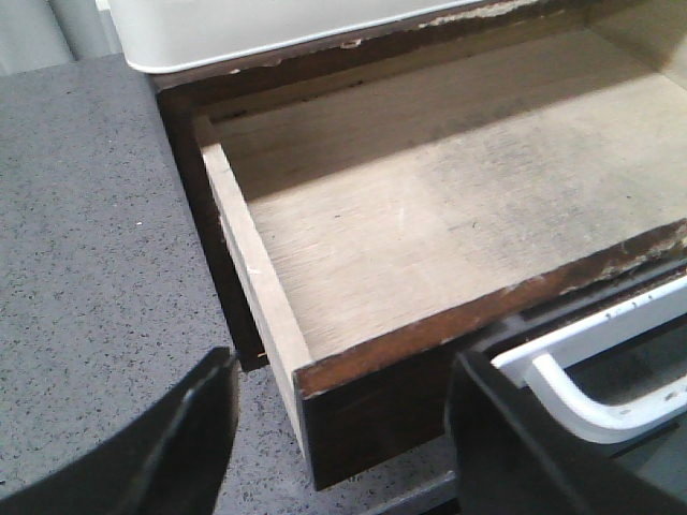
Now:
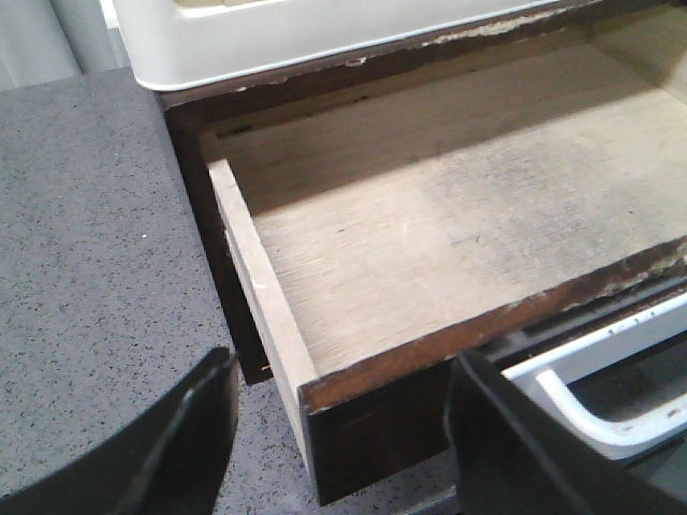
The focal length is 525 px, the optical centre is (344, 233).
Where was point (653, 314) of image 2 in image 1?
[650, 298]
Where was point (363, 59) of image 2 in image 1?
[358, 41]
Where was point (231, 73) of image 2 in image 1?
[224, 55]
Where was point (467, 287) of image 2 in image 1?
[464, 272]
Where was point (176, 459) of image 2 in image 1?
on the gripper
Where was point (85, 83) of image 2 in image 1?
[78, 69]
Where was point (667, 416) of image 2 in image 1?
[664, 400]
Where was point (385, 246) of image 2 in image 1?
[382, 231]
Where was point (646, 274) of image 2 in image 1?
[644, 257]
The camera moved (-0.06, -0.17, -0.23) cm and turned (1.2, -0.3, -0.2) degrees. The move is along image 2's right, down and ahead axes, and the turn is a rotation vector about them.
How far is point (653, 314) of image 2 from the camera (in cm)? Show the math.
In image 1: (650, 298)
Lens distortion: small
With the camera's turn undone = (650, 298) rotated by (-1.2, 0.3, 0.2) degrees = (654, 310)
Disparity in y = 310 - 314 = -4 px, too small to triangulate
Estimated depth ≈ 18.2 cm
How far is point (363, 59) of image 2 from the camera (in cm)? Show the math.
In image 1: (358, 41)
Lens distortion: small
With the camera's turn undone = (358, 41) rotated by (-1.2, 0.3, 0.2) degrees = (361, 53)
Disparity in y = 53 - 59 = -6 px, too small to triangulate
Estimated depth ≈ 22.9 cm
